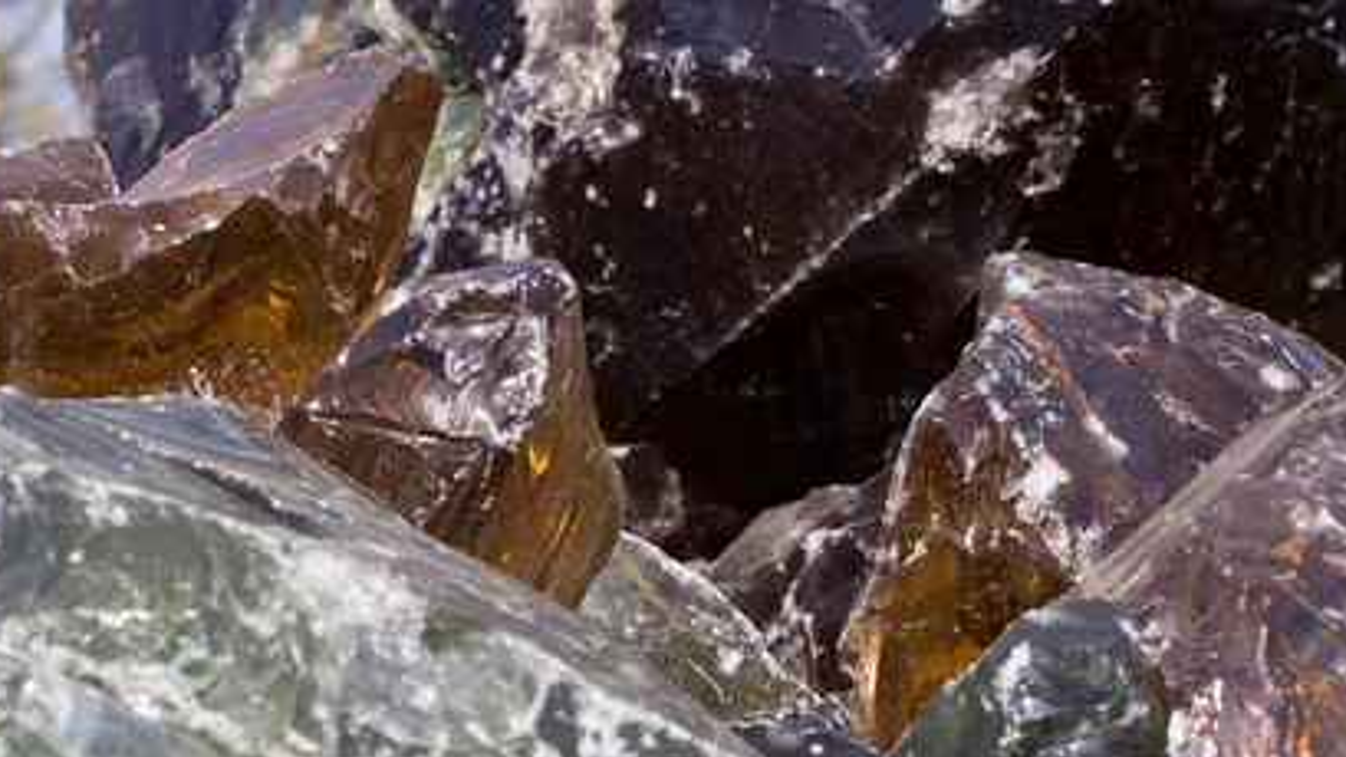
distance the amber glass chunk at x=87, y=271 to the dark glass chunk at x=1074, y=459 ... 0.43 meters.
